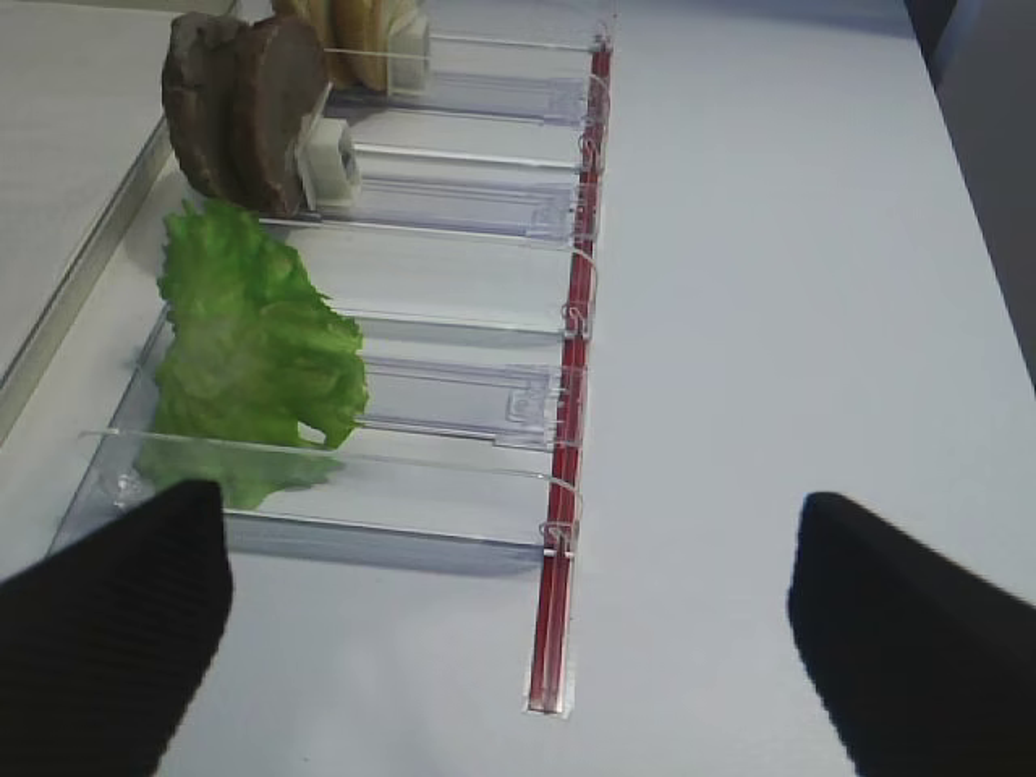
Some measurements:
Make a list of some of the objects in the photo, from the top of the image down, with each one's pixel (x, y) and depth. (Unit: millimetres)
bread slice: [360, 28]; 407 mm
bread slice: [282, 68]; 337 mm
green lettuce leaf: [258, 353]; 274 mm

